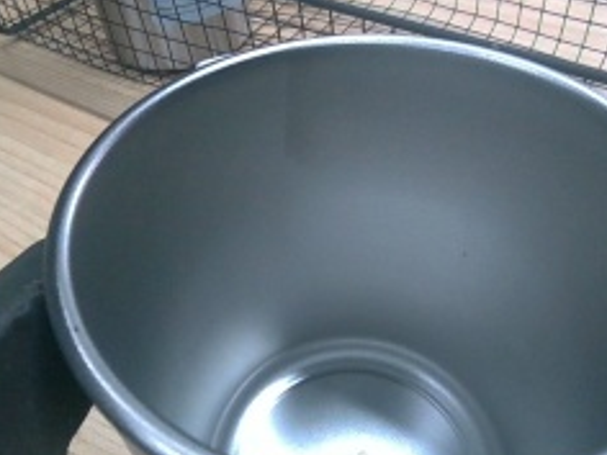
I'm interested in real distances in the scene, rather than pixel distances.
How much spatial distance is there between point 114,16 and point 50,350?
27.3 centimetres

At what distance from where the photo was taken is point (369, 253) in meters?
0.127

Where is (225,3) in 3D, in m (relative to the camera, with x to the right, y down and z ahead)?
(-0.043, -0.122, 0.302)

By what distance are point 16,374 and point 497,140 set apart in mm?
83

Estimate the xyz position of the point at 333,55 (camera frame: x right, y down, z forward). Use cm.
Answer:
(0.5, -3.1, 10.0)

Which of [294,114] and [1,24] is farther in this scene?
[1,24]

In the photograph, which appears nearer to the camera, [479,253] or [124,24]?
[479,253]

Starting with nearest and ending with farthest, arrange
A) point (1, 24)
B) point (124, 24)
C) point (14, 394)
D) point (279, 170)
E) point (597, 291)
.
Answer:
point (14, 394)
point (597, 291)
point (279, 170)
point (124, 24)
point (1, 24)

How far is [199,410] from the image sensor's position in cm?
11.2

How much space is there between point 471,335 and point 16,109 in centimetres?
28.3

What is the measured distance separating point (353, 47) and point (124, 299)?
0.058 metres

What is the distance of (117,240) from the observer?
84 millimetres

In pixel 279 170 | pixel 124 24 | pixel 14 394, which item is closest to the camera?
pixel 14 394

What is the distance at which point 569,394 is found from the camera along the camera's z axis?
0.308 ft

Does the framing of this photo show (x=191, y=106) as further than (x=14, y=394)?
Yes

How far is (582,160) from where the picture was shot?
0.090 m

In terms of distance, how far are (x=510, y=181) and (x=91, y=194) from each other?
72mm

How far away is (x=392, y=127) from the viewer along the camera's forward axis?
0.359ft

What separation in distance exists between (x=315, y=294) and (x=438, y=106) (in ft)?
0.174

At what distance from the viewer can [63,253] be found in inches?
2.67

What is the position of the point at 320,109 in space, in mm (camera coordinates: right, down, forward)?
(3, -23, 106)

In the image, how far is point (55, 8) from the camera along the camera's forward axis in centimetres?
37.9

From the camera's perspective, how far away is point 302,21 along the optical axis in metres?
0.348
